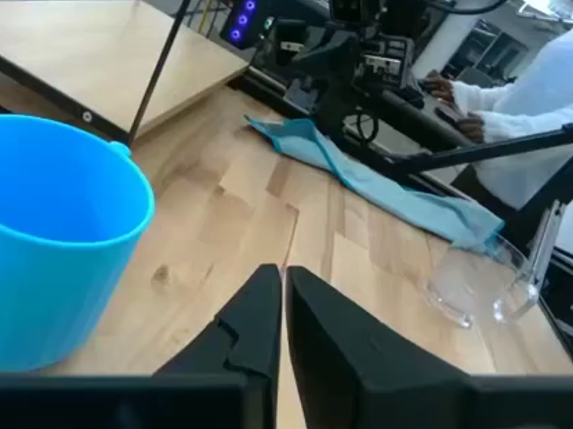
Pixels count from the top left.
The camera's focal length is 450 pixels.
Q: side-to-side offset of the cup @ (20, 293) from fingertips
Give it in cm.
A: 8.7 left
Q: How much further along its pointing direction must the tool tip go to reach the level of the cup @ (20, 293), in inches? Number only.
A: 1.5
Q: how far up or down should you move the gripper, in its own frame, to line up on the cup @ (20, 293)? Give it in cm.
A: 2.6 down
